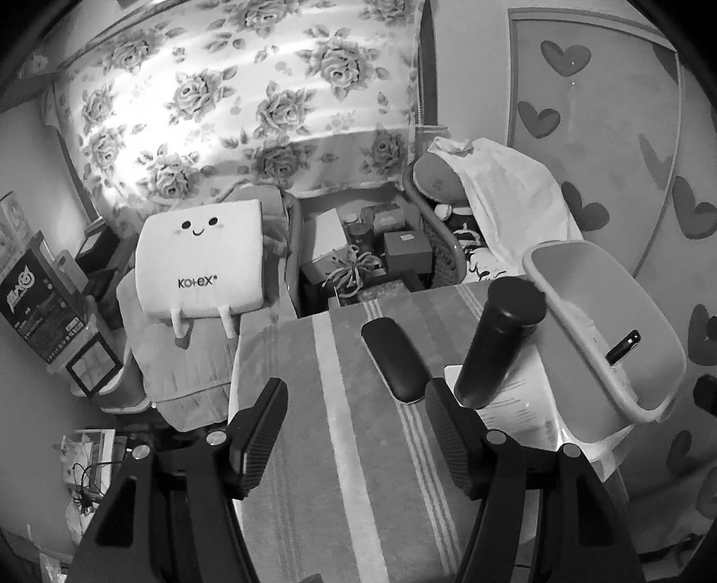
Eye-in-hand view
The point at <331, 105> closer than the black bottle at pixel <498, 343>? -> no
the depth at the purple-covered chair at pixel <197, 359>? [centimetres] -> 62.4 centimeters
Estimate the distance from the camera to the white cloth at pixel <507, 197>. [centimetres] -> 69.5 centimeters
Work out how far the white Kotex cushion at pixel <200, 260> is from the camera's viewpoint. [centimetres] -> 59.4 centimeters
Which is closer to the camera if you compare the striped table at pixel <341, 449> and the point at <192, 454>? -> the point at <192, 454>
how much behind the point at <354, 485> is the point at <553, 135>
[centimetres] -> 37.2 centimeters
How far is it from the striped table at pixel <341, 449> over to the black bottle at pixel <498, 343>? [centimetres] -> 24.6 centimeters
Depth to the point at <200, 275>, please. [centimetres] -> 59.5 centimeters
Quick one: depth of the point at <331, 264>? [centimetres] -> 76.5 centimeters
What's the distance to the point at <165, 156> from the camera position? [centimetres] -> 68.5 centimeters
